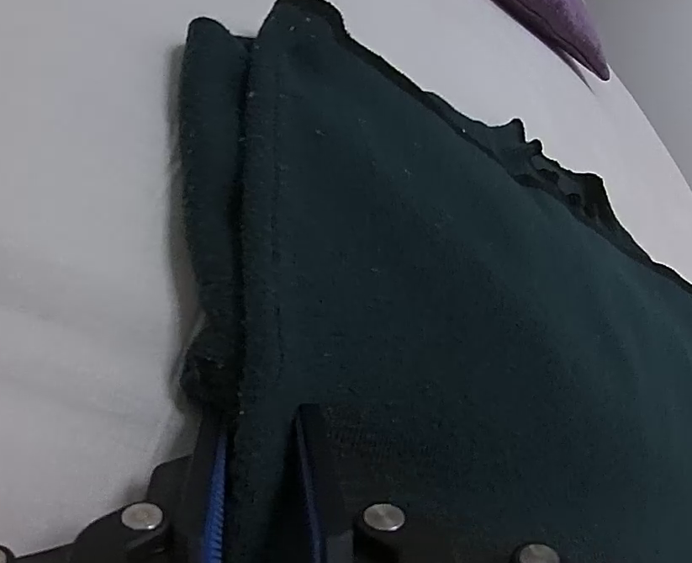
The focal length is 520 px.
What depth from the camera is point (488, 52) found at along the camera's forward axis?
0.47m

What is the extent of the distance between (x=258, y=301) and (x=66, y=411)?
0.06m

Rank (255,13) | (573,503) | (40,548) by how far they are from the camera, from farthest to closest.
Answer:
(255,13)
(573,503)
(40,548)

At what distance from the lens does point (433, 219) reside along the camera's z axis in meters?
0.19

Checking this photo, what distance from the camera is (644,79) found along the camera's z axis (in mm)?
1829

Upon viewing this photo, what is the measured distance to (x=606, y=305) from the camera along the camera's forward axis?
0.26 m

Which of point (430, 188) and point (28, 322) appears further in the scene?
point (430, 188)

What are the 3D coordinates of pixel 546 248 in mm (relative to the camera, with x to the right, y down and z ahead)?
(100, -16, 243)

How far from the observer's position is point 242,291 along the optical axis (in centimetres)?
13.4

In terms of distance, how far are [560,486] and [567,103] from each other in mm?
514

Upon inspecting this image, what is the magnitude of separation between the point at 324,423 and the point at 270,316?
31 millimetres

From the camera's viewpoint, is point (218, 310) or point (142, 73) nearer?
point (218, 310)

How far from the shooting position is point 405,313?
0.16m

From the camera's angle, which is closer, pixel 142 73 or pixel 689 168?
pixel 142 73

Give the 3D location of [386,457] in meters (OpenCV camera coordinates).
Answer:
(0.012, 0.049, 0.140)

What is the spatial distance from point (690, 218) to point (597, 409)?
2.301 feet

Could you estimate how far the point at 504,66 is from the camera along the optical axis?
475 mm

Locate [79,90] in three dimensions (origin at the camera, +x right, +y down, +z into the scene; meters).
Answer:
(-0.091, -0.068, 0.155)

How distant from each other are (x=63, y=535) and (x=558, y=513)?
163 mm

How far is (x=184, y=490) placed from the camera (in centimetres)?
8.7

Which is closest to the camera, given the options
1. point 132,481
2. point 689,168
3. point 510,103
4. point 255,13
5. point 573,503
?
point 132,481

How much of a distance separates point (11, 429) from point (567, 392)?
190 mm

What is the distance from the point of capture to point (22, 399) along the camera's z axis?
3.86 inches
